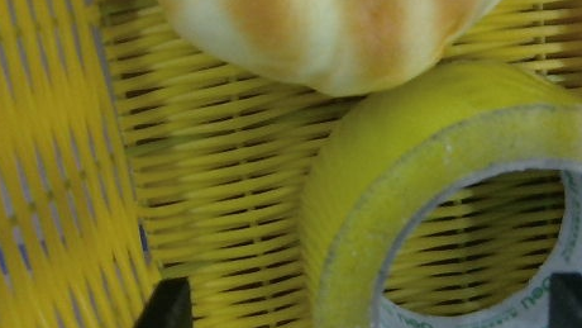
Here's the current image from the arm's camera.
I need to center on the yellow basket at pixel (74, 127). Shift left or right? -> My answer: left.
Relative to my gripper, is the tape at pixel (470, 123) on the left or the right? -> Right, I think.
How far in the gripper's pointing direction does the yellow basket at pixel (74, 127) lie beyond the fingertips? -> 0.9 cm along the approach axis.
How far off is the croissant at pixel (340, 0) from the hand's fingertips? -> The fingertips are 7.9 cm from the croissant at pixel (340, 0).
